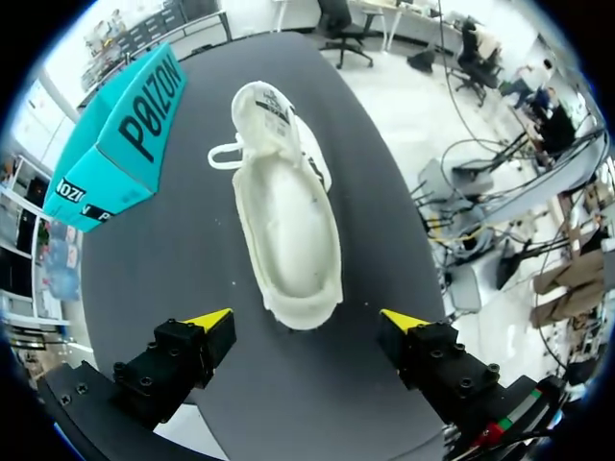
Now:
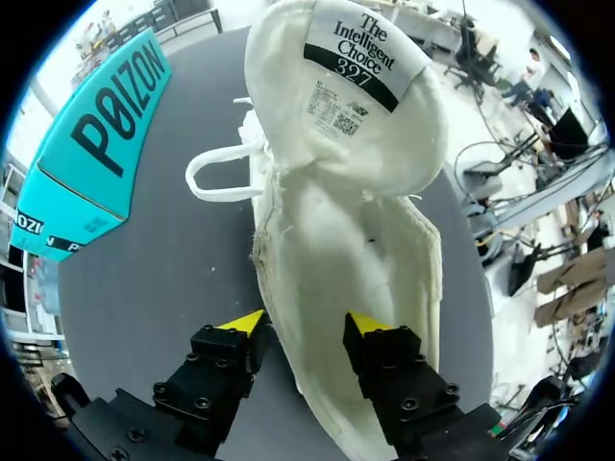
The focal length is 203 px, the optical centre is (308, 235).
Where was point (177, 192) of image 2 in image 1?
[195, 174]
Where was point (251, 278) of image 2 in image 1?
[241, 226]
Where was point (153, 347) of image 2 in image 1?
[166, 281]
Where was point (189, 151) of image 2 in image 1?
[204, 146]
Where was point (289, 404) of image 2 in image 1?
[258, 322]
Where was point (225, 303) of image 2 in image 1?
[222, 243]
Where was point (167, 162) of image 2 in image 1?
[187, 154]
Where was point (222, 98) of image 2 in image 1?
[228, 107]
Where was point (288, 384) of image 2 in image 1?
[259, 303]
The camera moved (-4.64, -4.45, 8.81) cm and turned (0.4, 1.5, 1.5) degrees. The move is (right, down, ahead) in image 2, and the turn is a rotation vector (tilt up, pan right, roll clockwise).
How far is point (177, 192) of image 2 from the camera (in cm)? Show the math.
In image 1: (195, 174)
Lens distortion: too large to triangulate
Depth by eye ≈ 18.9 cm
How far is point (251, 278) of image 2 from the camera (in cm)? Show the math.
In image 1: (241, 226)
Lens distortion: small
With the camera's turn undone = (241, 226) rotated by (-0.4, -1.5, -1.5) degrees = (235, 229)
Disparity in y = 229 − 278 = -49 px
Pixels from centre = 229 − 235 = -6 px
Depth = (focal length × move down − pixels from centre × move ahead) / disparity = (203 × (-4.45) − (-6) × 8.81) / (-49) = (-903.35 − (-52.86)) / (-49) = -850.49 / (-49) = 17.4 cm
